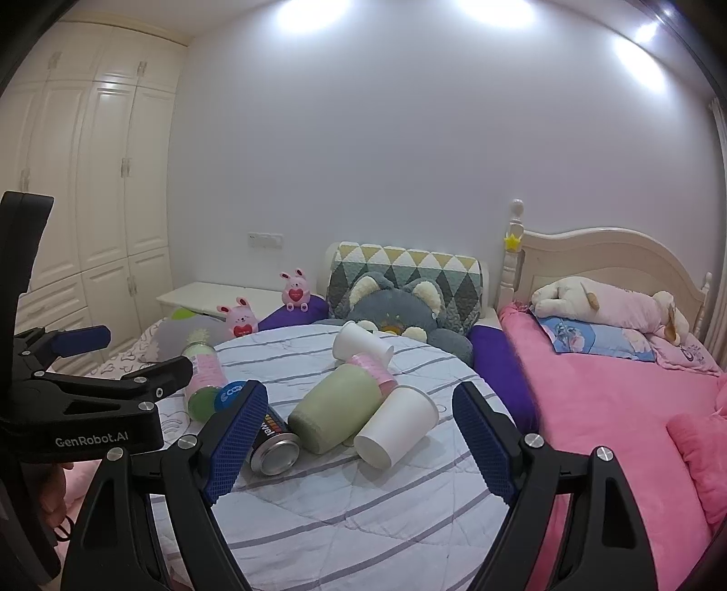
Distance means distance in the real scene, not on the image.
The estimated distance from pixel x=260, y=99 to pixel x=128, y=263 is 135.6 cm.
Given pixel x=296, y=117 and pixel x=423, y=473, the farther one from the lens is pixel x=296, y=117.
From the lens, pixel x=260, y=99 is about 120.0 cm away.
